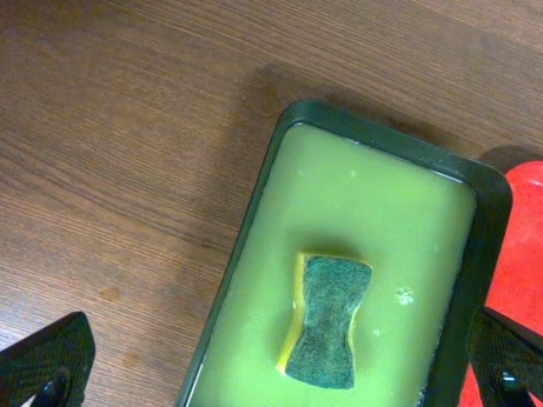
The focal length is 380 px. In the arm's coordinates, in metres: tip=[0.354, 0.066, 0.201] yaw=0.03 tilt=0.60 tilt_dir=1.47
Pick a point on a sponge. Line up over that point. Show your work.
Sponge: at (333, 278)
Spot straight below the gripper: (258, 275)
Error right in the image ~ 0.054 m
Error up in the image ~ -0.001 m
Image right, in the arm's axes = (cos(yaw), sin(yaw)) = (cos(0.03), sin(0.03)) = (1.000, 0.030)
Image up, in the arm's axes = (-sin(yaw), cos(yaw)) = (-0.030, 1.000)
Move = error right * image right + error up * image up = 0.054 * (1.000, 0.030) + (-0.001) * (-0.030, 1.000) = (0.054, 0.001) m
Goal = tip + move = (0.354, 0.066) + (0.054, 0.001) = (0.408, 0.067) m
Distance to move = sqrt(0.054**2 + 0.001**2) = 0.054 m
Already lined up (within 0.02 m)? 0.054 >= 0.02, so no
